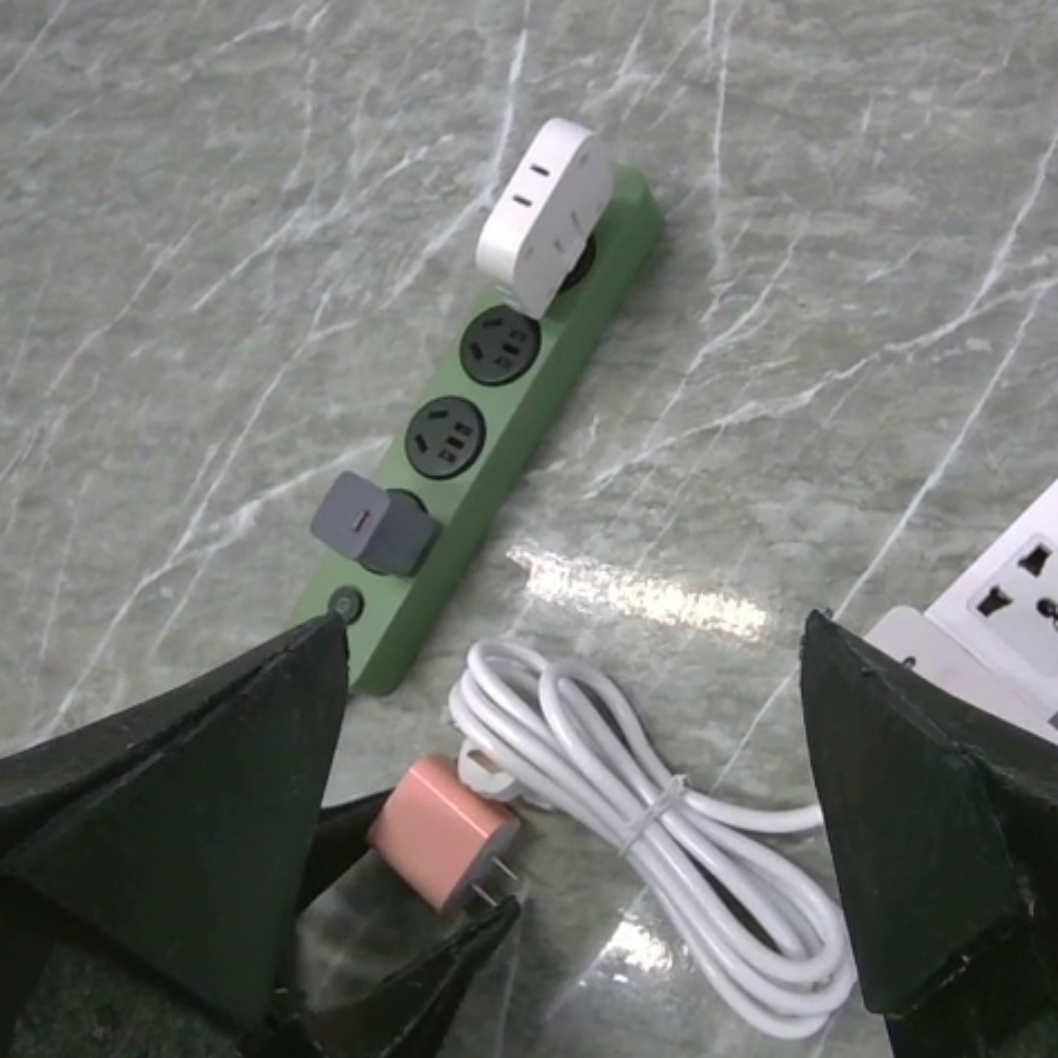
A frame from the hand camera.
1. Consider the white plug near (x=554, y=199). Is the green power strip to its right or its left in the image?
left
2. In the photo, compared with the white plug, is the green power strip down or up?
down
